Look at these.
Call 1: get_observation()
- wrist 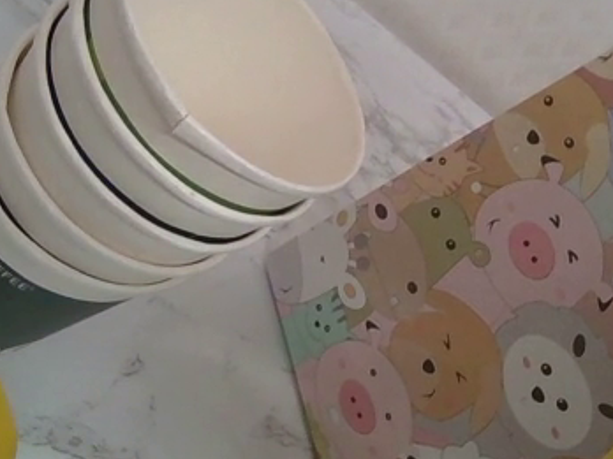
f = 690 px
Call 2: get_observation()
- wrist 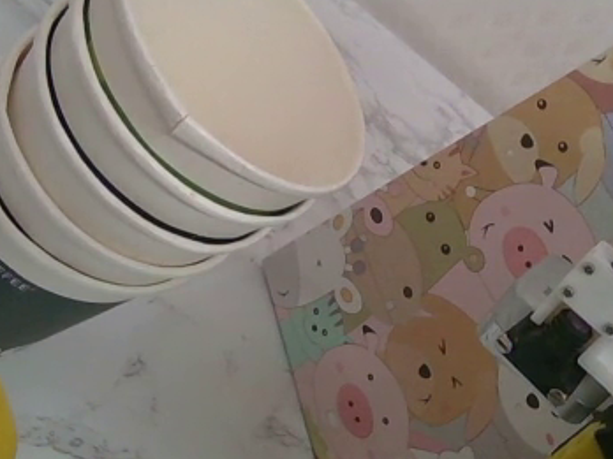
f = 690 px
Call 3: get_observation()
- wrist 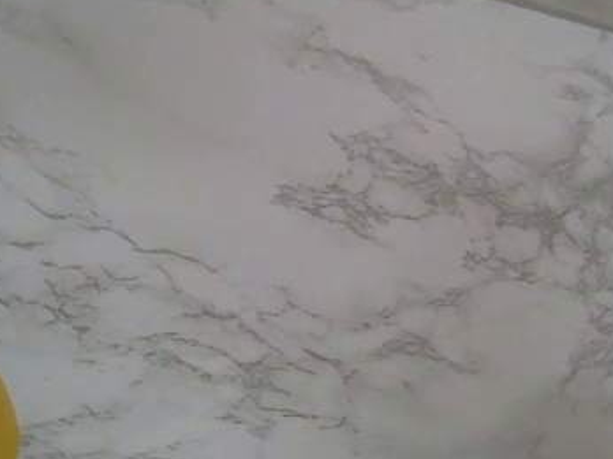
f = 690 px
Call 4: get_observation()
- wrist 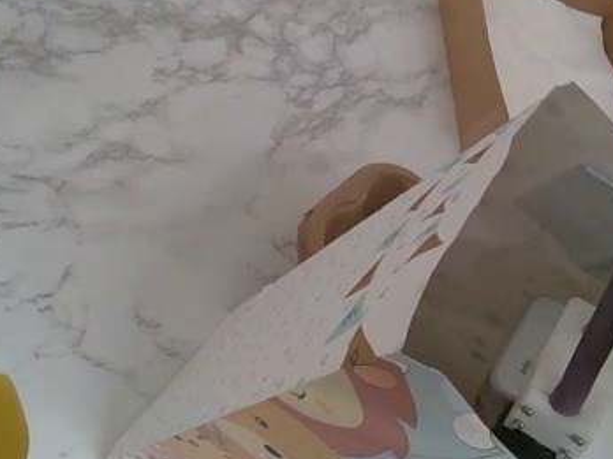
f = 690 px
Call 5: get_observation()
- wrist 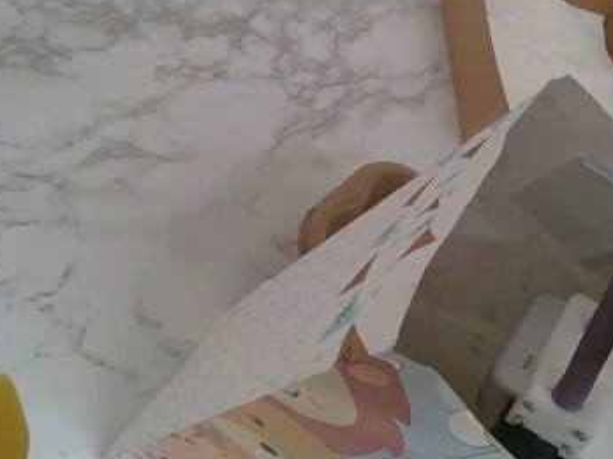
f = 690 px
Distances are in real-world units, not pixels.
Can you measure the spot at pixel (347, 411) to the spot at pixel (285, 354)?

Between the spot at pixel (347, 411) and the spot at pixel (285, 354), the distance is 0.043 meters.

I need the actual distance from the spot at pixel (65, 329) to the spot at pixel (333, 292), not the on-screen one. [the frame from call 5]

Taking depth into account, the spot at pixel (65, 329) and the spot at pixel (333, 292) are 0.217 meters apart.

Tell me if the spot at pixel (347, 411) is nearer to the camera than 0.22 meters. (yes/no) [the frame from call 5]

Yes.

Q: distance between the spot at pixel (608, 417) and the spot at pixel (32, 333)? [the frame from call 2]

The segment joining the spot at pixel (608, 417) and the spot at pixel (32, 333) has a length of 0.209 meters.

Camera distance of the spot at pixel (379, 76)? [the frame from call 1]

The camera's distance to the spot at pixel (379, 76) comes out to 0.646 meters.

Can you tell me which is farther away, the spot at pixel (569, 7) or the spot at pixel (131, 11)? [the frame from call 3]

Checking the spot at pixel (569, 7) against the spot at pixel (131, 11), the farther from the camera turns out to be the spot at pixel (569, 7).

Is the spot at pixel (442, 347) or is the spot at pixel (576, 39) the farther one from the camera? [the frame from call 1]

Of the spot at pixel (442, 347) and the spot at pixel (576, 39), the more remote from the camera is the spot at pixel (576, 39).

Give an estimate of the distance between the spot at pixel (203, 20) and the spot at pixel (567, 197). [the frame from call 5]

The estimated distance from the spot at pixel (567, 197) to the spot at pixel (203, 20) is 0.346 meters.

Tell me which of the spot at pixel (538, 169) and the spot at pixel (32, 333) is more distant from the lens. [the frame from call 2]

Of the pair the spot at pixel (538, 169) and the spot at pixel (32, 333), the one farther out is the spot at pixel (538, 169).

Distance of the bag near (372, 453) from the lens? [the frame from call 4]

The camera sees the bag near (372, 453) at a depth of 0.174 meters.

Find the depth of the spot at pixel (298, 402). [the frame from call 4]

Seen from the camera, the spot at pixel (298, 402) lies at a depth of 0.178 meters.

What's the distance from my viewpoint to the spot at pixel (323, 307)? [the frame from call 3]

The spot at pixel (323, 307) appears at a camera distance of 0.338 meters.

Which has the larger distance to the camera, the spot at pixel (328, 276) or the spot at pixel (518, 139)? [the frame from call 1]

Checking the spot at pixel (328, 276) against the spot at pixel (518, 139), the farther from the camera turns out to be the spot at pixel (328, 276).

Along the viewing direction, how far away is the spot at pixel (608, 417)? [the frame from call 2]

The camera's distance to the spot at pixel (608, 417) comes out to 0.250 meters.

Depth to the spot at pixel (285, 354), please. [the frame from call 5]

Measured from the camera, the spot at pixel (285, 354) is 0.200 meters away.

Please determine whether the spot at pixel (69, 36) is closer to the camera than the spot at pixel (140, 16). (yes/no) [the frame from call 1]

Yes.

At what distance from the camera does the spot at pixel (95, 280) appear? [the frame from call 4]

In camera coordinates, the spot at pixel (95, 280) has a depth of 0.391 meters.

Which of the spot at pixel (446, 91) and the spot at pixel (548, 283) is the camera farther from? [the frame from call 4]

Between the spot at pixel (446, 91) and the spot at pixel (548, 283), the one lying at greater depth is the spot at pixel (446, 91).

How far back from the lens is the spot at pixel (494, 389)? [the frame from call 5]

Measured from the camera, the spot at pixel (494, 389) is 0.199 meters away.

